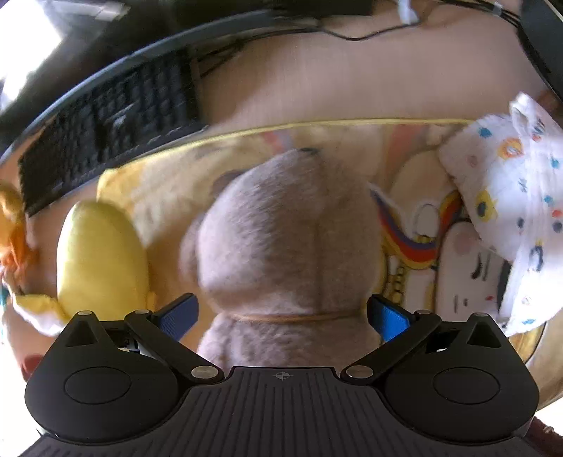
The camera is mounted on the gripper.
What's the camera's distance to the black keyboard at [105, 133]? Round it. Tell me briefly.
Around 26cm.

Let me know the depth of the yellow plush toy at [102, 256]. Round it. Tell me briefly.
Around 18cm.

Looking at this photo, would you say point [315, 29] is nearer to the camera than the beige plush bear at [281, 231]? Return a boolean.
False

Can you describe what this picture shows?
A black two-fingered gripper is positioned at a fuzzy brown plush toy on a patterned cloth, with a yellow plush toy to the left, a black keyboard at the upper left and a white patterned cloth to the right.

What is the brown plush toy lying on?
It is lying on a cloth printed with colourful cartoon pictures.

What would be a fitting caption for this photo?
A robot gripper reaches toward a brown plush toy on a cartoon-print cloth.

